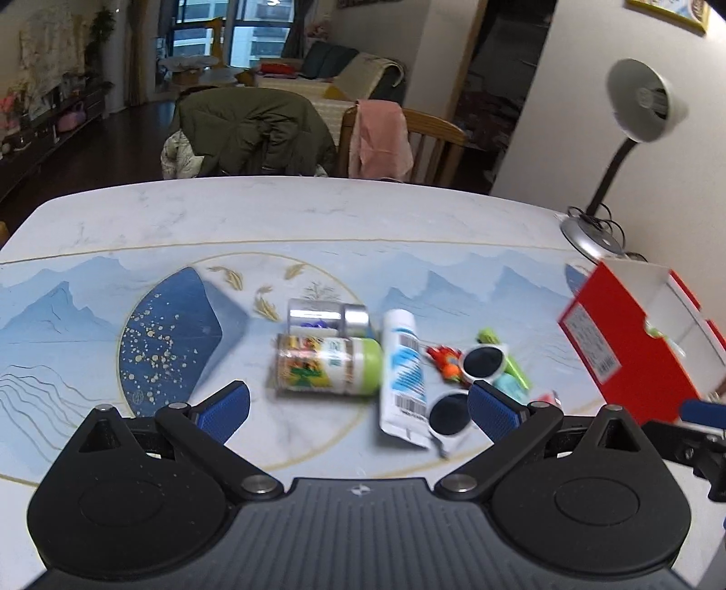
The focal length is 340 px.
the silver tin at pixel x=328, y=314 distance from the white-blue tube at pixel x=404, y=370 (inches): 3.0
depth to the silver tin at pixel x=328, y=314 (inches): 11.0
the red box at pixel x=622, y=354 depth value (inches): 11.5
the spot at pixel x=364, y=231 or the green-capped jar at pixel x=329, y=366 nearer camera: green-capped jar at pixel x=329, y=366
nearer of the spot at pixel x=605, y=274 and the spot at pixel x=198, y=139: spot at pixel x=605, y=274
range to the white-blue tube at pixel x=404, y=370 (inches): 10.3
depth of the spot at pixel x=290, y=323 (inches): 10.8
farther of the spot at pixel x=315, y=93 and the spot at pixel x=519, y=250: spot at pixel x=315, y=93
